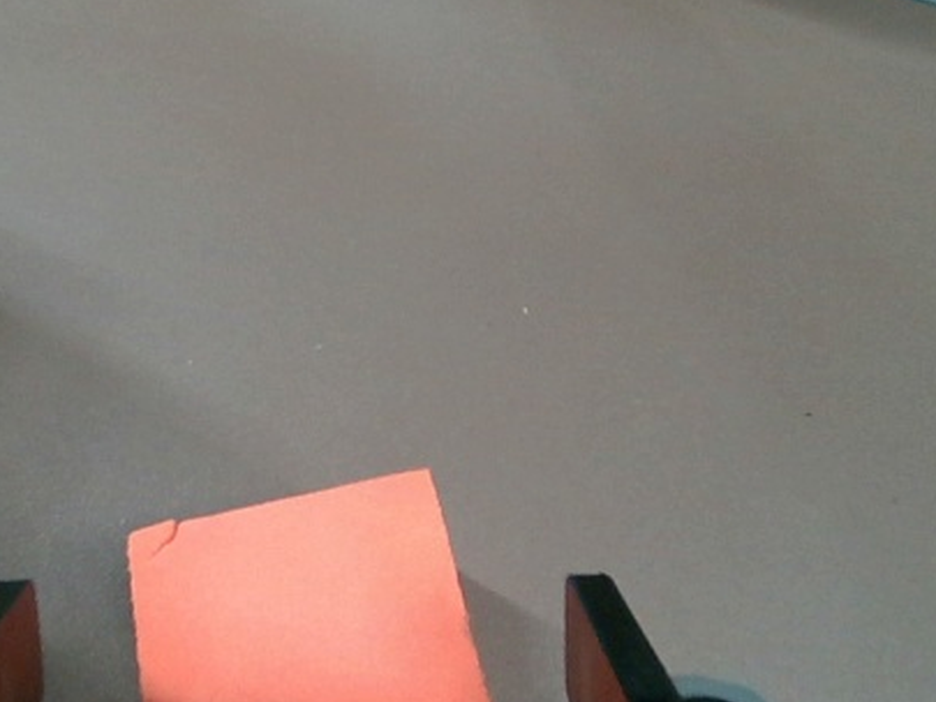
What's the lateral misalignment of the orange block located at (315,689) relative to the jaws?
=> right by 0.002 meters
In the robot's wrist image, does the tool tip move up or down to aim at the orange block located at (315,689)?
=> down
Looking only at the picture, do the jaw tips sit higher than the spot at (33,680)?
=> yes
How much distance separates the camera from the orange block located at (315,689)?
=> 0.161 meters
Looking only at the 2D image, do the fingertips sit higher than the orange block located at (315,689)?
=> yes
